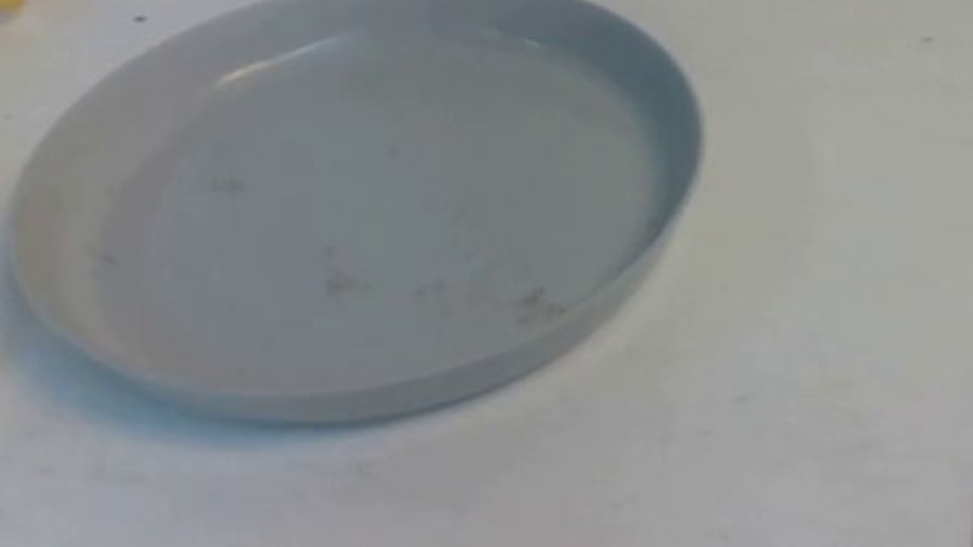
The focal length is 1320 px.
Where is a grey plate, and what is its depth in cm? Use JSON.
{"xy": [362, 199], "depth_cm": 39.0}
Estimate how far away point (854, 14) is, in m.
0.45
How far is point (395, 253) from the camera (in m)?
0.37
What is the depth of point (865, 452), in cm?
30.7
